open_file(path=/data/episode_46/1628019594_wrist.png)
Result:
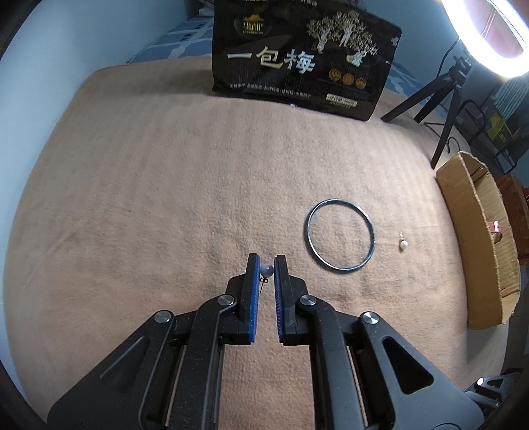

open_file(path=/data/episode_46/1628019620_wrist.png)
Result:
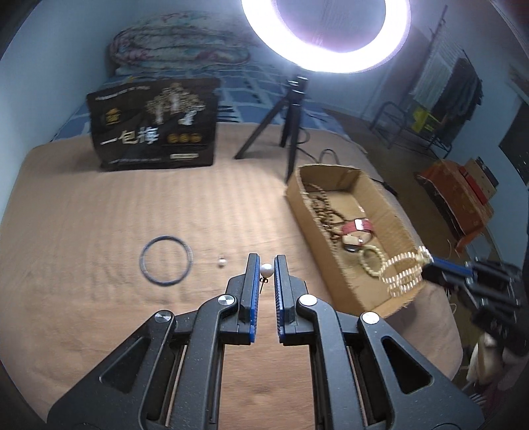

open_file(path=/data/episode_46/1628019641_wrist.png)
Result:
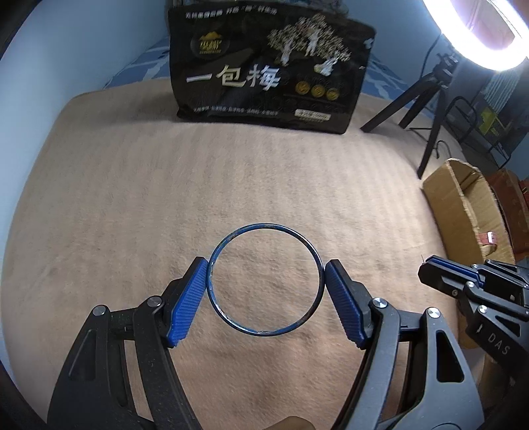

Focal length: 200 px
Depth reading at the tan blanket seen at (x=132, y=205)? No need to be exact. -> Approximately 171 millimeters.
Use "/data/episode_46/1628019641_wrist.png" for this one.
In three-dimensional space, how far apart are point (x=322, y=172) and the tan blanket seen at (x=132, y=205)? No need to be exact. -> Straight line: 203 millimeters.
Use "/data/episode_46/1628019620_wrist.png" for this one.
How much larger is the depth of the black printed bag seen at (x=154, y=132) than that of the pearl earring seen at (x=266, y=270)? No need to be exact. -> Depth difference is 164 millimeters.
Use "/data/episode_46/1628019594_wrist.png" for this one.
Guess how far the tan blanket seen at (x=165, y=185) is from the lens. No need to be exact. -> The depth is 172 millimeters.
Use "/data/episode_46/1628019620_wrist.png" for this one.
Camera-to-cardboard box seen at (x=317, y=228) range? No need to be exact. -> Roughly 261 millimeters.
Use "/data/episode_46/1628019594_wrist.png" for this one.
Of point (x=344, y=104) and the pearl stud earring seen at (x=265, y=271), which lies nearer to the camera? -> The pearl stud earring seen at (x=265, y=271) is closer.
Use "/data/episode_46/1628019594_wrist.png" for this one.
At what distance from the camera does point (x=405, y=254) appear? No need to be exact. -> Roughly 174 millimeters from the viewpoint.
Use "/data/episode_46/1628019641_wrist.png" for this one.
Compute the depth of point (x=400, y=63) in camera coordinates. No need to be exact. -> It's about 1074 millimeters away.
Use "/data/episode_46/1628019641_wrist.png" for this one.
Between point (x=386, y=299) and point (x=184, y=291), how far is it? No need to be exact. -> My estimate is 177 millimeters.
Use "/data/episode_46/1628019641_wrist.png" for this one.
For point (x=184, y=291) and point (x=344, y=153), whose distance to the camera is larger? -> Point (x=344, y=153), I'd say.
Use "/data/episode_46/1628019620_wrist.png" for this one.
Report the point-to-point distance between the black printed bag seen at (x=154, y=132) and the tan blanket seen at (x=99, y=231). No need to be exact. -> It comes to 186 millimeters.
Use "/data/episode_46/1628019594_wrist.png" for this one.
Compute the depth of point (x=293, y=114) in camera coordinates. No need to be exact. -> Approximately 241 millimeters.
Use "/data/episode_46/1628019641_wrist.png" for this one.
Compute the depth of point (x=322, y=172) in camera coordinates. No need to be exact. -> The camera is 220 millimeters from point (x=322, y=172).
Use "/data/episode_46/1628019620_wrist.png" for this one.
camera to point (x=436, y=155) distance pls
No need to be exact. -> Approximately 2266 millimeters.
